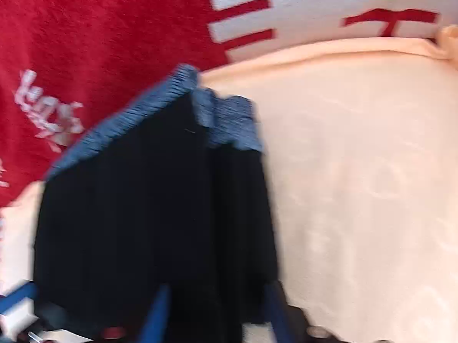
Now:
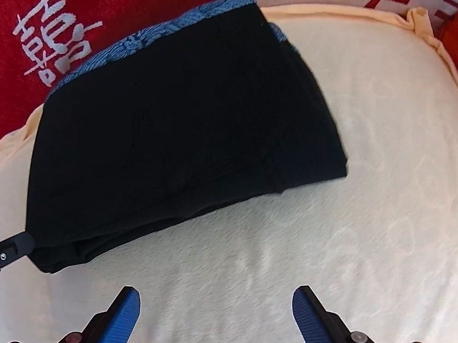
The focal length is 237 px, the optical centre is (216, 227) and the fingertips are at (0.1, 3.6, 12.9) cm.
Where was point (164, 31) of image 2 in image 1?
[114, 134]
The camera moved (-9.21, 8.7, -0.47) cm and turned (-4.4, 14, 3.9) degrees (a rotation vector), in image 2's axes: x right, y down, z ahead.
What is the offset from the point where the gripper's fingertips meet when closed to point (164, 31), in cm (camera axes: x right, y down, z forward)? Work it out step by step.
Same point in image 1: (114, 134)
Lens distortion: significant, but it mostly cancels in the depth
With the camera's turn undone = (114, 134) rotated by (4.4, -14, -3.9) degrees = (21, 106)
Disparity in x = 21 - 164 = -143 px
Pixels from centre = 21 - 216 = -195 px
Depth = (focal length * move right - pixels from centre * move ahead) / disparity = (237 * (-9.21) - (-195) * (-0.47)) / (-143) = (-2182.77 - 91.65) / (-143) = -2274.42 / (-143) = 15.9 cm
Right of the camera: about -4.8 cm
Down from the camera: about -18.1 cm
From the fingertips = (right, down, depth) - fingertips = (-4.8, -18.1, 15.9) - (0.1, 3.6, 12.9) = (-4.9, -21.7, 3.0) cm
Between the fingers? no
